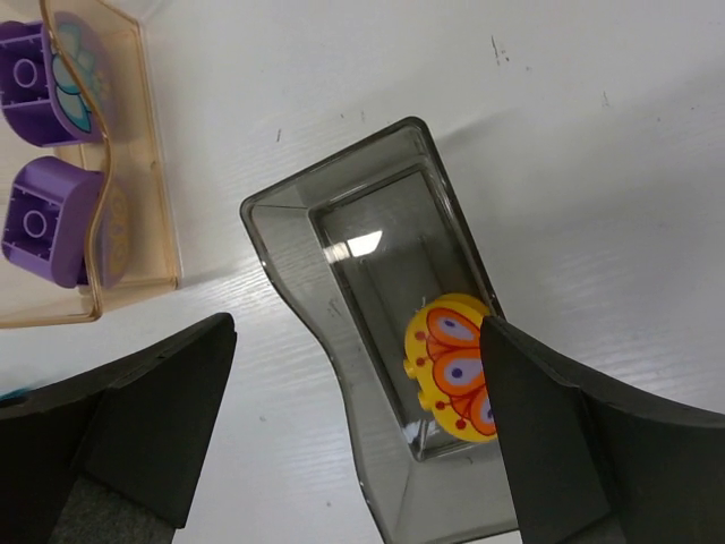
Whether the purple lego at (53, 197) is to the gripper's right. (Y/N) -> N
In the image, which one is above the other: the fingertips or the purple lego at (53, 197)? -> In the image, the purple lego at (53, 197) is above the fingertips.
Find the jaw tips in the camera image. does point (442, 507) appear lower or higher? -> In the camera image, point (442, 507) appears lower than the jaw tips.
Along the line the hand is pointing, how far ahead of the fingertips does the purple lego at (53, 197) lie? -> The purple lego at (53, 197) is 8.3 cm ahead.
